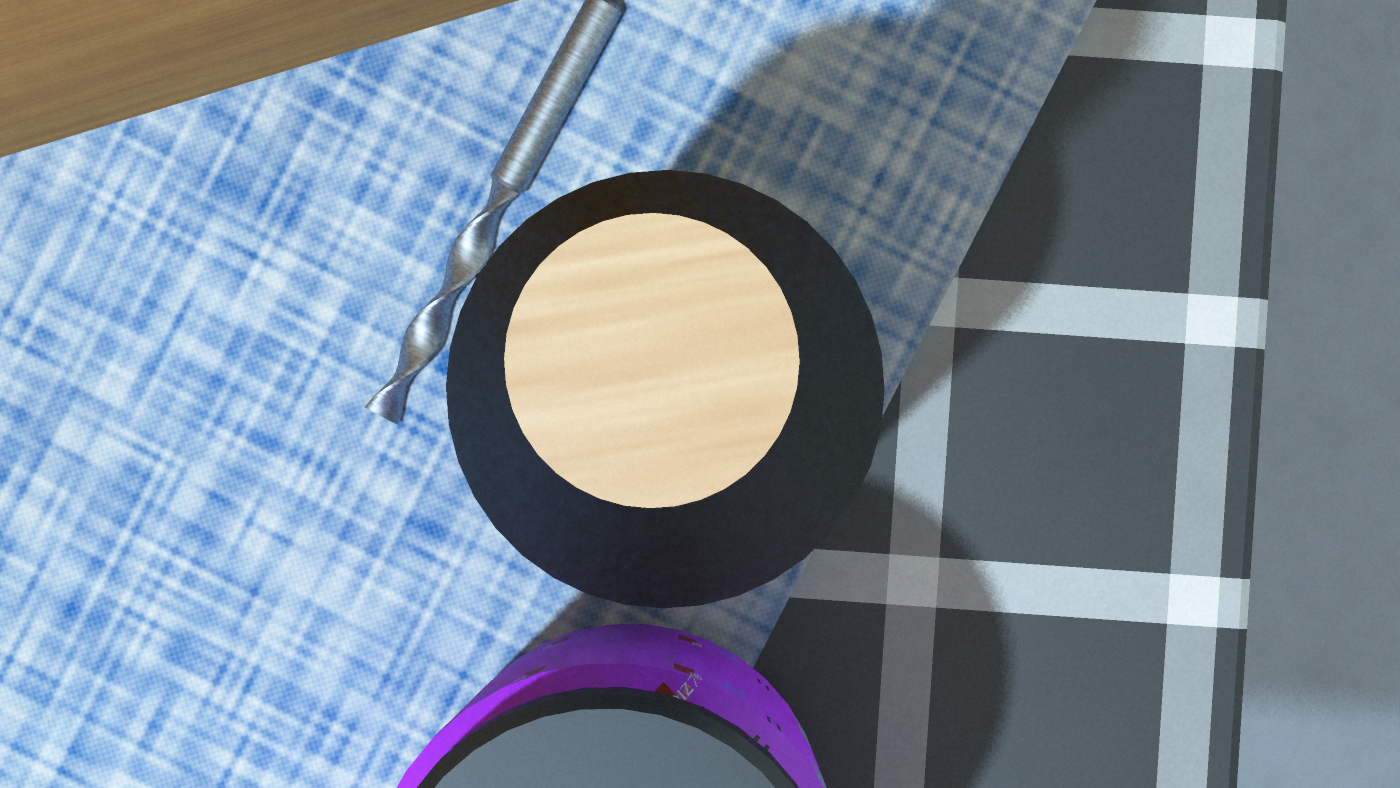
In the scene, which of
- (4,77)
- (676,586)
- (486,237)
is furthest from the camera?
(486,237)

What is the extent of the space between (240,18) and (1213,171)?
0.185 metres

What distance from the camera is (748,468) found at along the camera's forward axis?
268mm

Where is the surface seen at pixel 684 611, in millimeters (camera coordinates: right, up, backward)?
(-3, -41, -498)

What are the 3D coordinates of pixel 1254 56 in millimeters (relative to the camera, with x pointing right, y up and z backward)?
(106, 64, -503)

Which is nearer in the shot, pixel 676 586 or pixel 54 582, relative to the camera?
pixel 676 586

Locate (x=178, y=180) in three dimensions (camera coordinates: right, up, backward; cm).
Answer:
(-9.9, 4.0, -50.1)

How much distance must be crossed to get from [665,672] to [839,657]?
11.4 cm

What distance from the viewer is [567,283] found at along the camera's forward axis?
0.881 ft

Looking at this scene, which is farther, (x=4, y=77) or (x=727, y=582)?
(x=4, y=77)

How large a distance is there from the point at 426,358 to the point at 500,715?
0.128 m

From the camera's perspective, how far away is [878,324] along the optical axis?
1.640 feet

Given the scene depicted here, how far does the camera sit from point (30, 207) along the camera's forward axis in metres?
0.501

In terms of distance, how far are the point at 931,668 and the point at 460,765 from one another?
5.92 inches

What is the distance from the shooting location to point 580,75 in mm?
495

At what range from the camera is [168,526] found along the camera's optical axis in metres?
0.499

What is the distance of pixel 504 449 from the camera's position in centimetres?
33.9

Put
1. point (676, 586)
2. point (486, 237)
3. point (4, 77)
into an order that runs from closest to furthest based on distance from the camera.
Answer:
point (676, 586), point (4, 77), point (486, 237)

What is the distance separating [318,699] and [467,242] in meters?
0.091

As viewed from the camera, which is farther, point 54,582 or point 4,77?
point 54,582

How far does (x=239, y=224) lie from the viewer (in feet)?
1.642

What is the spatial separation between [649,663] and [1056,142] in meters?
0.156

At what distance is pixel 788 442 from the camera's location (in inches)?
12.85
